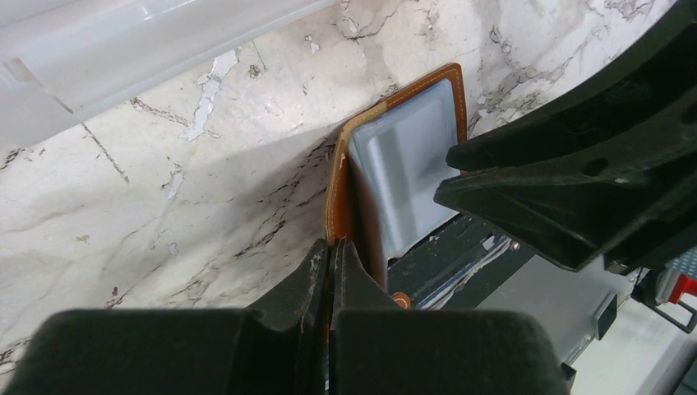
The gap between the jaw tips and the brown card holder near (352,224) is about 49 mm.
